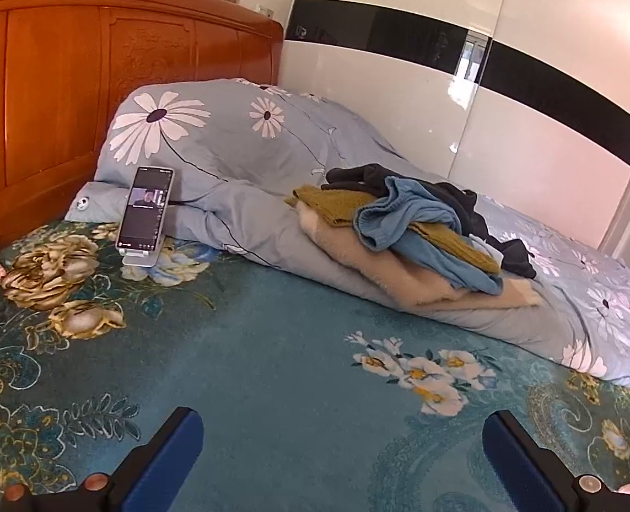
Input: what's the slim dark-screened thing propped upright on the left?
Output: it's a phone sitting on a small white stand.
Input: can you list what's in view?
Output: there's a bed with a headboard, a floral sheet, a grey flowery quilt, a pile of folded clothes, a phone on a stand, a glossy wardrobe and the gripper's two jaws.
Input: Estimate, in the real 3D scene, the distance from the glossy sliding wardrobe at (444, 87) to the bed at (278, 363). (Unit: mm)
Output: 1541 mm.
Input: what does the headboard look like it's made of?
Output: it looks like it's made of reddish-brown polished wood.
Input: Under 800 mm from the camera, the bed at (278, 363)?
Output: Yep.
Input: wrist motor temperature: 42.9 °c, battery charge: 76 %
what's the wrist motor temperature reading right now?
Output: the wrist motor is at 42.9 °c.
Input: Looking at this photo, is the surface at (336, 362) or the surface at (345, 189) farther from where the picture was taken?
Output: The surface at (345, 189).
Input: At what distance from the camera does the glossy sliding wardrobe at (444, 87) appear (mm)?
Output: 1403 mm.
